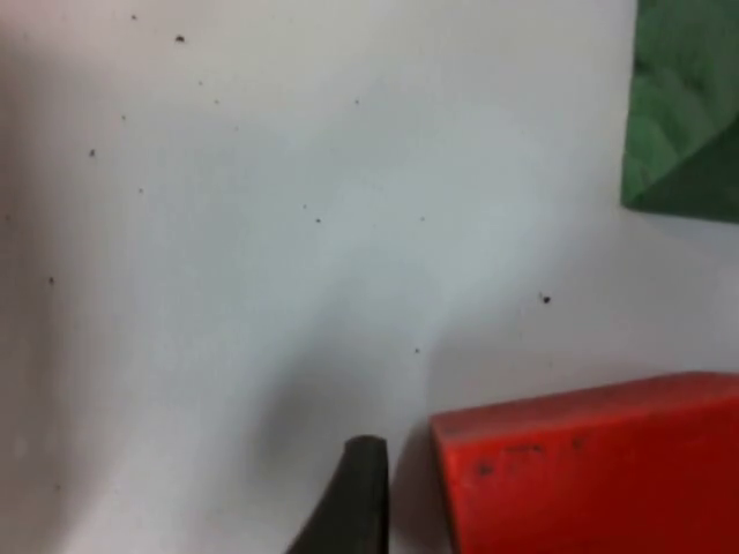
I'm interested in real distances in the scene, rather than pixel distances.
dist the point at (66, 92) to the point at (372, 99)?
roughly 6 cm

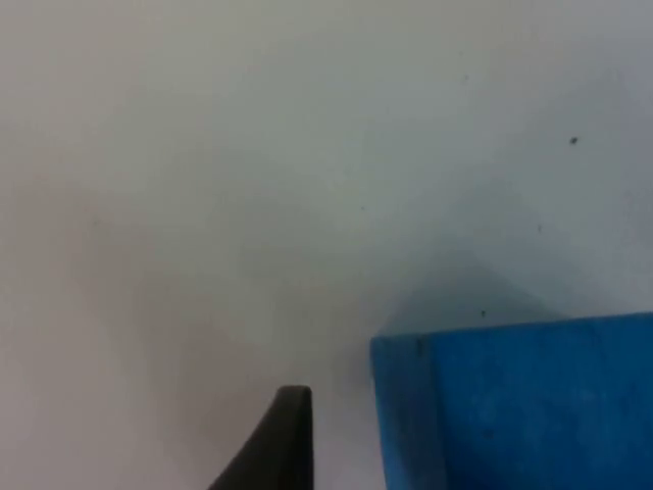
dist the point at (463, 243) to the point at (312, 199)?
roughly 4 cm

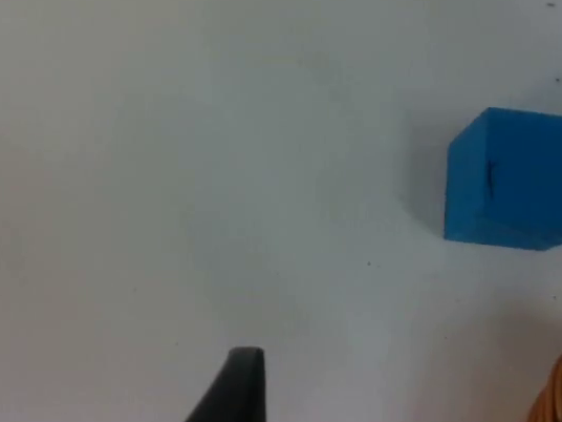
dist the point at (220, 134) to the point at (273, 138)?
roughly 3 cm

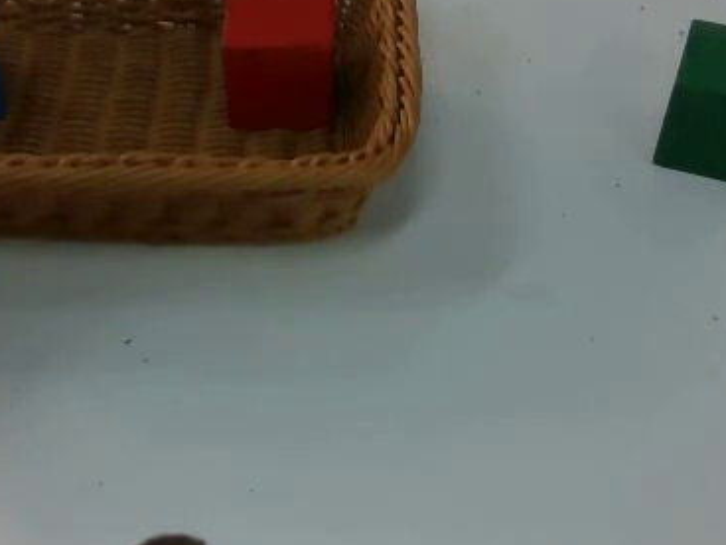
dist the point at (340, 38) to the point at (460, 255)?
roughly 14 cm

